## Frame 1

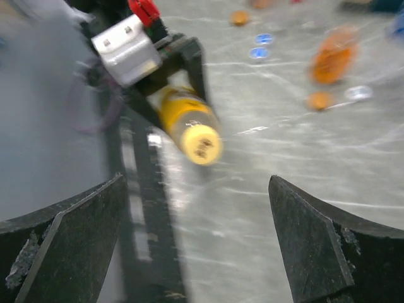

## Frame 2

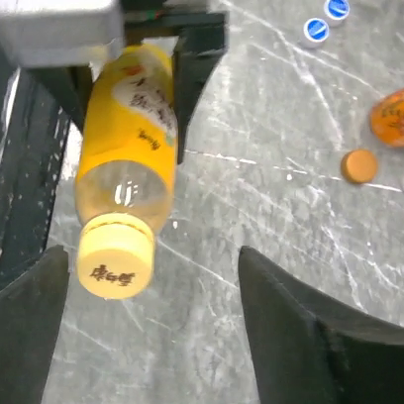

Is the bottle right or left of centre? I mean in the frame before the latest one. Right
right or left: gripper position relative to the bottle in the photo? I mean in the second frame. Right
